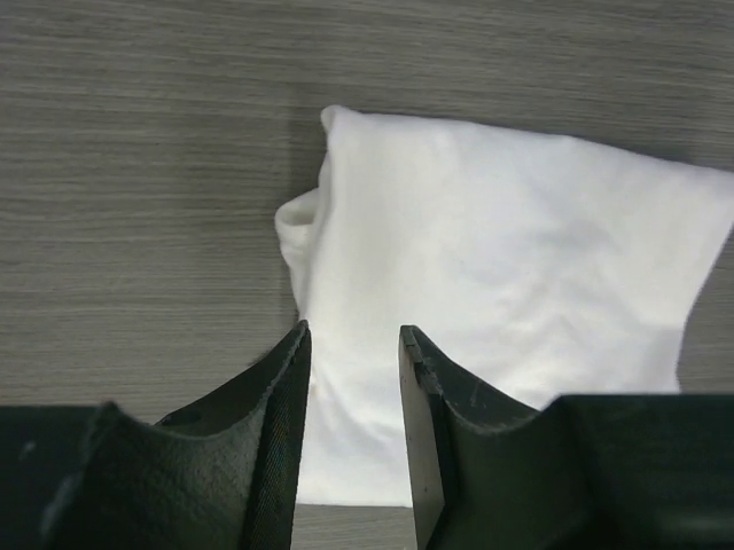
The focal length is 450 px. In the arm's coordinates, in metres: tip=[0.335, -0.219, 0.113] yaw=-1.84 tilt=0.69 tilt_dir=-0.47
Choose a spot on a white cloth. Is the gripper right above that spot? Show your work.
White cloth: pixel (552, 258)
Going straight down, the gripper lands at: (336, 289)
Error right in the image ~ 0.114 m
Error up in the image ~ 0.011 m
Image right, in the arm's axes = (cos(yaw), sin(yaw)) = (cos(-1.84), sin(-1.84)) = (-0.266, -0.964)
Image up, in the arm's axes = (-sin(yaw), cos(yaw)) = (0.964, -0.266)
Move = error right * image right + error up * image up = 0.114 * (-0.266, -0.964) + 0.011 * (0.964, -0.266) = (-0.020, -0.113) m
New position = tip + move = (0.335, -0.219) + (-0.020, -0.113) = (0.315, -0.332) m
Length of the move = sqrt((-0.020)**2 + (-0.113)**2) = 0.115 m
Lined up (within 0.02 m)? 0.115 >= 0.02, so no
